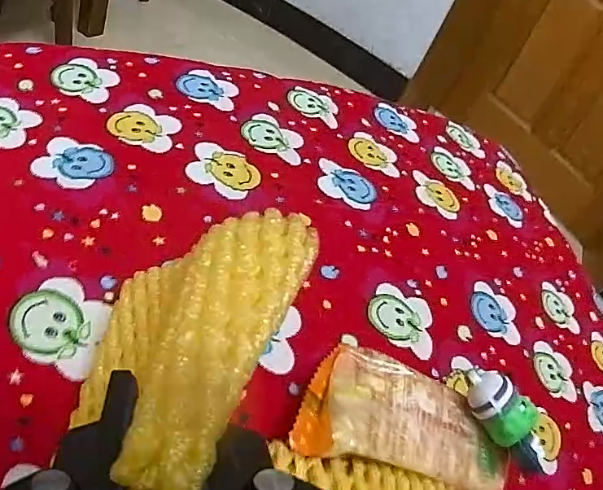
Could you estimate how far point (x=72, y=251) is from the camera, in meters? 0.177 meters.
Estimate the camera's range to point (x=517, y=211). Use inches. 13.9 inches.
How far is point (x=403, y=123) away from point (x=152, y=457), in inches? 12.9 inches.
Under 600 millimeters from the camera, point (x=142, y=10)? No.
